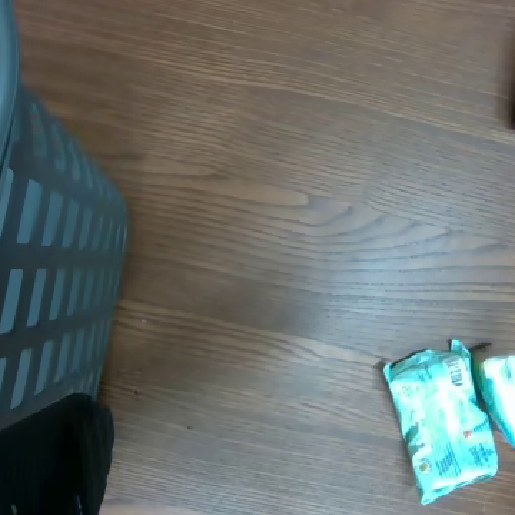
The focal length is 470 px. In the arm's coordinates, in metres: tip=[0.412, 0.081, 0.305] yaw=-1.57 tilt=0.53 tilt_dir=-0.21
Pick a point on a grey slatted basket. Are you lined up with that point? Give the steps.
Grey slatted basket: at (3, 272)
Spot straight below the gripper: (284, 318)
Offset right in the picture ≈ -0.110 m
Offset up in the picture ≈ 0.032 m
Picture right, in the arm's axes = (cos(yaw), sin(yaw)) = (cos(-1.57), sin(-1.57)) = (0.001, -1.000)
Picture up, in the arm's axes = (-sin(yaw), cos(yaw)) = (1.000, 0.001)
Move = offset right × picture right + offset up × picture up = -0.110 × (0.001, -1.000) + 0.032 × (1.000, 0.001) = (0.032, 0.110) m
Goal = tip + move = (0.412, 0.081) + (0.032, 0.110) = (0.444, 0.191) m
Length of the move = √(0.032² + 0.110²) = 0.115 m
Lined up (within 0.02 m)? 0.115 ≥ 0.02, so no
